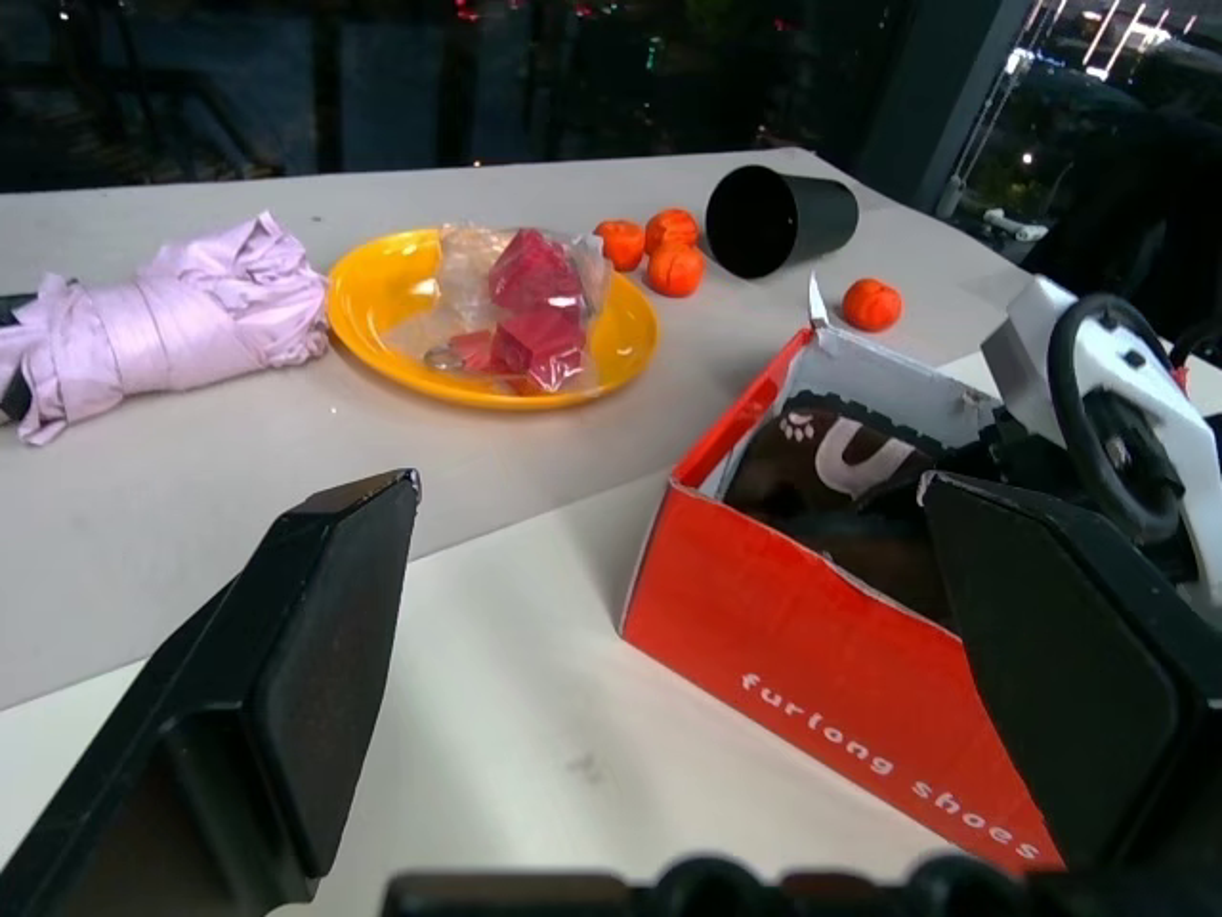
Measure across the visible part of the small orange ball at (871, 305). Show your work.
Real size ≈ 4.2 cm
Endpoints: (846, 293), (897, 319)
Size in the image = √((897 − 846)² + (319 − 293)²) = 57 px
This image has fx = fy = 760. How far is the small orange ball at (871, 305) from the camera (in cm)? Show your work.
Distance = focal length × real size ÷ size in the image = 760 × 4.2 ÷ 57 = 56.0 cm
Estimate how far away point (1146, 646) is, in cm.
6.4
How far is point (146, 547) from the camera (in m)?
0.29
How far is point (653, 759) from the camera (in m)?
0.26
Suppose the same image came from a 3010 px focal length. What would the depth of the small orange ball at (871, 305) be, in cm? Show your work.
Distance = focal length × real size ÷ size in the image = 3010 × 4.2 ÷ 57 = 221.8 cm
